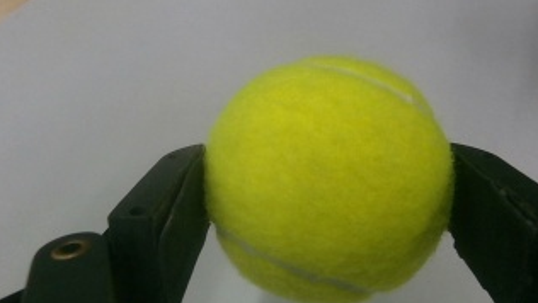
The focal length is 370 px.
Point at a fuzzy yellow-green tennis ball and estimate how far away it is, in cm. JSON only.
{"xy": [327, 184], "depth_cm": 6.7}
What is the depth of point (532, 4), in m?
0.322
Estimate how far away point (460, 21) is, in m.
0.304
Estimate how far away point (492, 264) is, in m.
0.073
